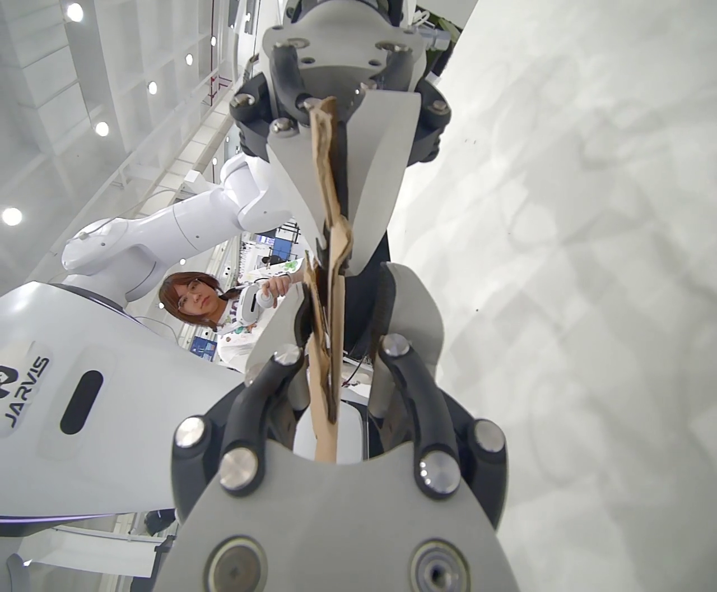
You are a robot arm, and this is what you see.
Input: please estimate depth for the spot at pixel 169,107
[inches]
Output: Approximately 190.0 in
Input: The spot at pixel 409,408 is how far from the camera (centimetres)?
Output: Approximately 6.9 cm
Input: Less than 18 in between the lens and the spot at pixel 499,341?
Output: Yes
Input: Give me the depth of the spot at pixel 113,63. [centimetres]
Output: Approximately 355.6 cm
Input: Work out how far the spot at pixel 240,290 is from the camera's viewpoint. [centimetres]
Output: Approximately 105.2 cm
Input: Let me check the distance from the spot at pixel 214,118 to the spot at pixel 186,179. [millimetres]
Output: Approximately 1747 mm
